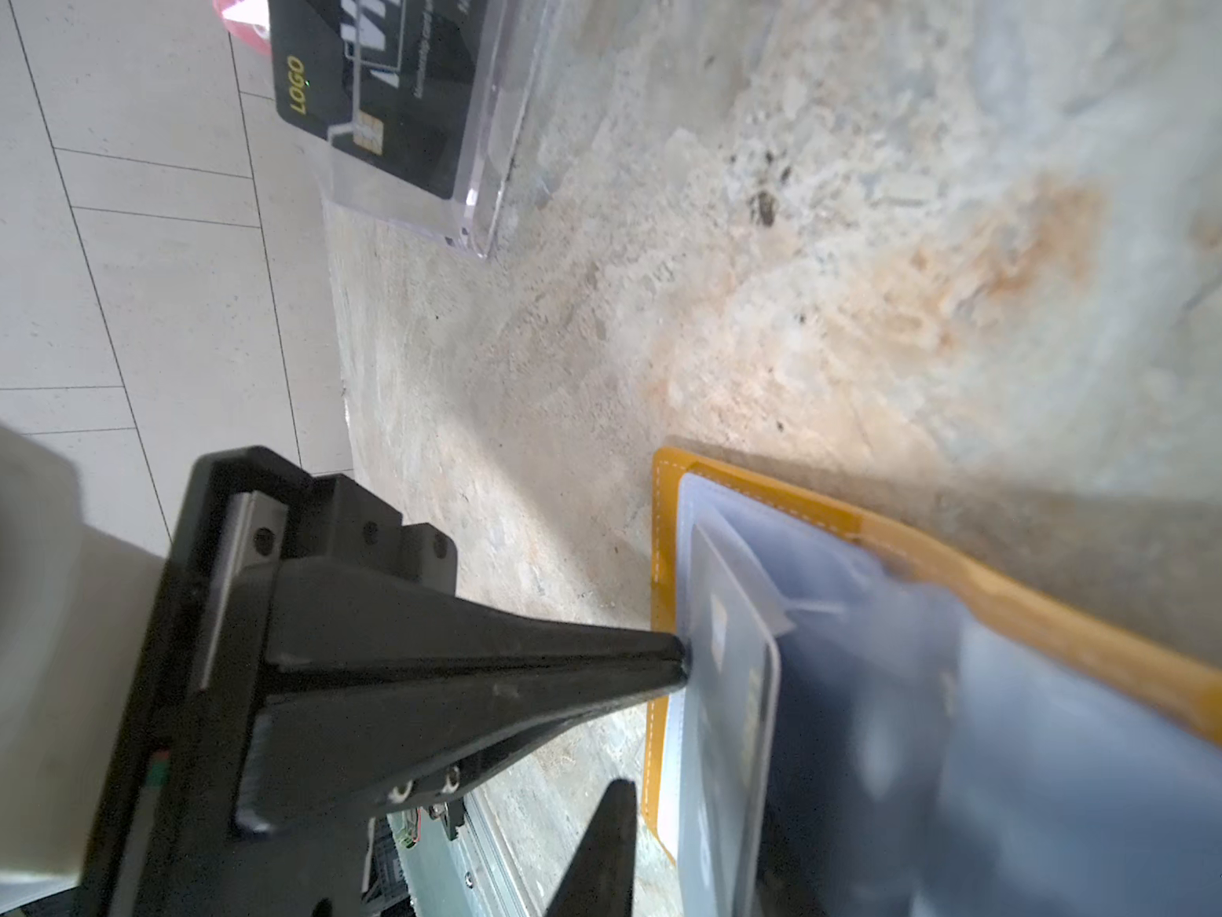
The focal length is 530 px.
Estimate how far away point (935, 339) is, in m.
0.074
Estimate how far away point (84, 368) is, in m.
0.467
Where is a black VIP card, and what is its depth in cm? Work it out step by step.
Pixel: (408, 39)
Edge pixels: (276, 98), (470, 98)
Span in the image = 470 - 276 = 194 px
Real span: about 6.0 cm
Distance = focal length * real span / span in the image = 530 * 6.0 / 194 = 16.4 cm
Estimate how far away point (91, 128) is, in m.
0.413
